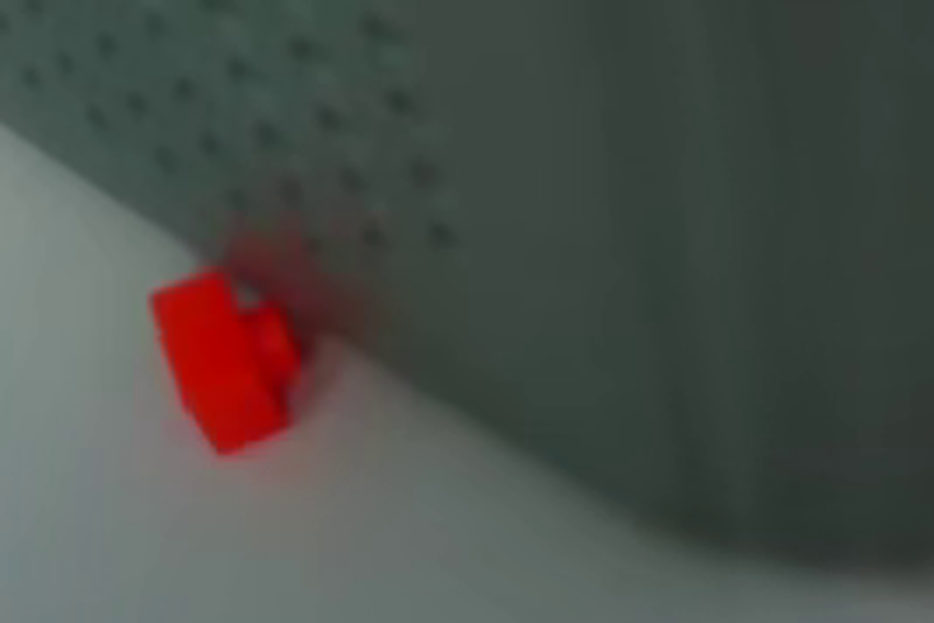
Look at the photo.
**Need depth of the small red plastic block from the camera. Roughly is fine. Tell me briefly.**
Depth: 243mm.

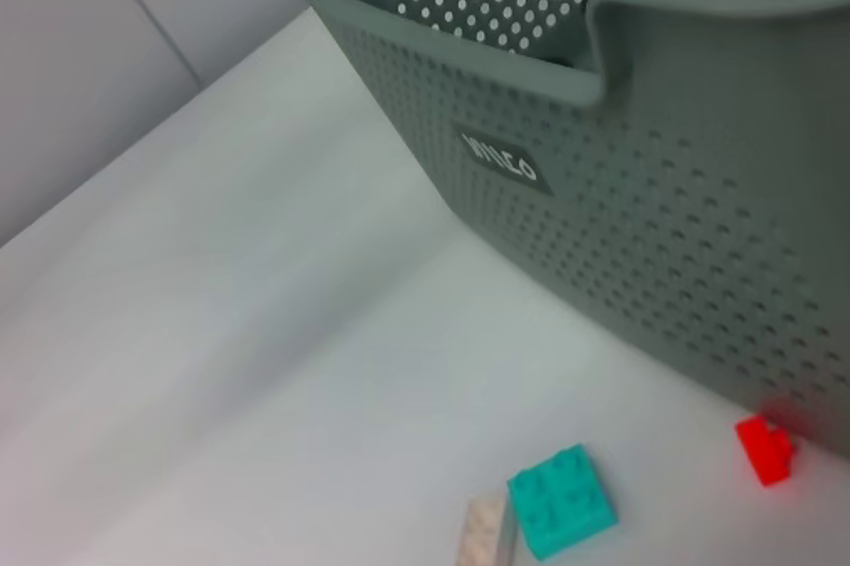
**Need depth of the small dark label from the camera. Roughly is fine. Tell me briefly.**
Depth: 363mm.

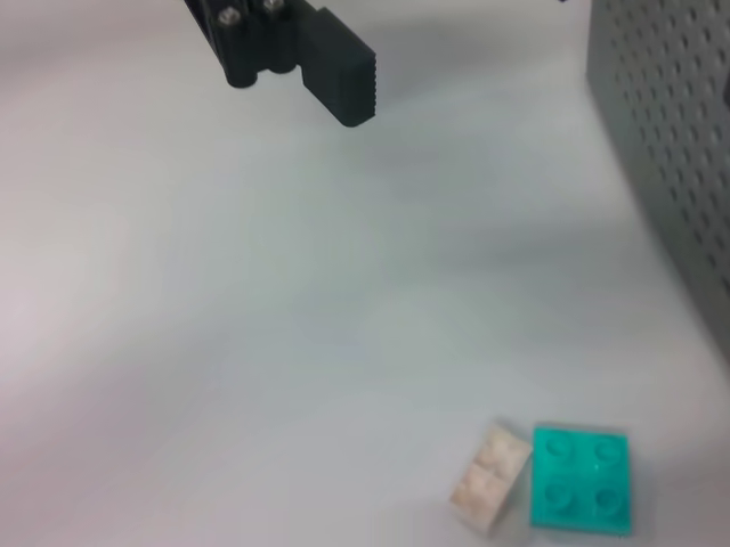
**Need depth of the small cream block seen at [480, 495] from the camera. Roughly is fine. Tell me briefly.**
Depth: 236mm.

